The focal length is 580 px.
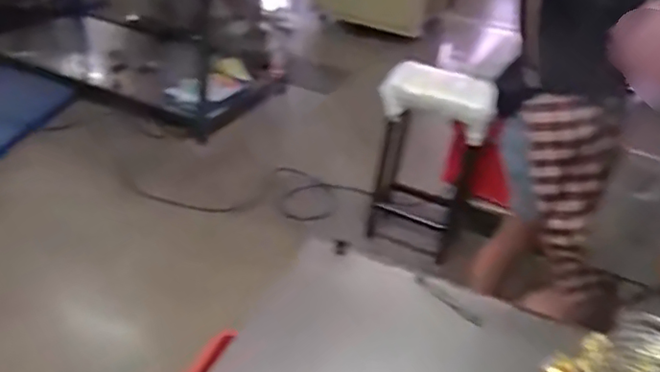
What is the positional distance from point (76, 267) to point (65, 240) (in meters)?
0.10

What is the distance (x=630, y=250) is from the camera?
1.11 metres

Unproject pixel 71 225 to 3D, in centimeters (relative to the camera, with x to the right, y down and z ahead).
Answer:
(-81.5, 12.6, 183.2)

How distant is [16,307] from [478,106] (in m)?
1.46

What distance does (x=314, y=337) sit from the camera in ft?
3.44

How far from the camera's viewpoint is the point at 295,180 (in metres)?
2.51

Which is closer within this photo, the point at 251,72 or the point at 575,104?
the point at 575,104

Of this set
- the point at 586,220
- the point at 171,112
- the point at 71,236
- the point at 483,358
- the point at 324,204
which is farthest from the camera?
the point at 171,112

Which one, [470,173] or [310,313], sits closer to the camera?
[310,313]

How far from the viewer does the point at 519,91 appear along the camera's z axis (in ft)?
3.97

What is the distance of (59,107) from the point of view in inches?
101.99

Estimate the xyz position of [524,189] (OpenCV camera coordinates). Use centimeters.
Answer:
(43.7, 0.8, 130.8)

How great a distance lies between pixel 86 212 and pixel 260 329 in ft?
3.48

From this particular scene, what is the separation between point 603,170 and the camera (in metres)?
1.15

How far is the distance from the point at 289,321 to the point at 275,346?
0.05 meters

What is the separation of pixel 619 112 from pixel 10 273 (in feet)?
5.49

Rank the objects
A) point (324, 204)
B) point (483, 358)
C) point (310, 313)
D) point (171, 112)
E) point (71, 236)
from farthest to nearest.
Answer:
point (171, 112)
point (324, 204)
point (71, 236)
point (310, 313)
point (483, 358)

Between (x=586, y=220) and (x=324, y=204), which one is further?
(x=324, y=204)

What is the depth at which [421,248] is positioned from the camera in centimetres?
203.9

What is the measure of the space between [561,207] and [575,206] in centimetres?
2.6

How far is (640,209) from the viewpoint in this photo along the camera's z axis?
1065 millimetres

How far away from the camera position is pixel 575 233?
1225 millimetres

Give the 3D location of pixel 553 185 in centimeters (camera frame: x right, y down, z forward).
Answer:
(47.8, -0.1, 124.6)
